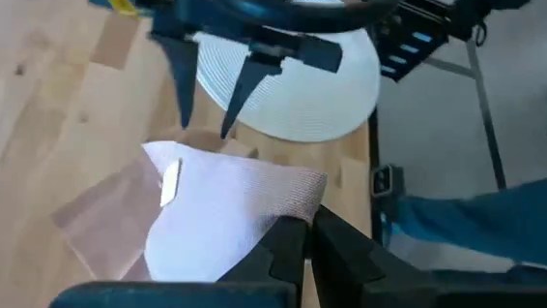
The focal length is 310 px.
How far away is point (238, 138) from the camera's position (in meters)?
0.47

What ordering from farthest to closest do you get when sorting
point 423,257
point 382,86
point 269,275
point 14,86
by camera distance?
point 382,86
point 423,257
point 14,86
point 269,275

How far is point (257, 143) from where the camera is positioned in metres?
0.47

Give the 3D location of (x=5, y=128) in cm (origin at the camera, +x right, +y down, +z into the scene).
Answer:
(-32.1, -3.1, 37.5)

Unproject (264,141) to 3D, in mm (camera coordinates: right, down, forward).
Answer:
(-14, -18, 480)

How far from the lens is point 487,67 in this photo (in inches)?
80.52

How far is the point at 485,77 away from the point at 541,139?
519 mm

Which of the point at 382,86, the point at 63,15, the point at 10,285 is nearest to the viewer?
the point at 10,285

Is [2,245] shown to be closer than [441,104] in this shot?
Yes

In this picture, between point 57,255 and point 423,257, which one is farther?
point 423,257

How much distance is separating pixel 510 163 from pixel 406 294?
2185 millimetres

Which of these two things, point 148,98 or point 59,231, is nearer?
point 59,231

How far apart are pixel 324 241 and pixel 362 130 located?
494mm

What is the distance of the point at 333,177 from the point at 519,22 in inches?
110.82

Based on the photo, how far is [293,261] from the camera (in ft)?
0.21

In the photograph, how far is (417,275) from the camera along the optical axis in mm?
60

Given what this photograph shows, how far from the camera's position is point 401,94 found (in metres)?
1.70

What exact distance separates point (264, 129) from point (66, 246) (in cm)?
29.5

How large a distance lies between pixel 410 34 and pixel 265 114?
0.47 meters

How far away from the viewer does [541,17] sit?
2.53 m

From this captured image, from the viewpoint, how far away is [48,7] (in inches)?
17.63

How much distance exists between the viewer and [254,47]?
241 millimetres

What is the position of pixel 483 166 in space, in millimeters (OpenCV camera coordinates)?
(1151, 66, 1684)
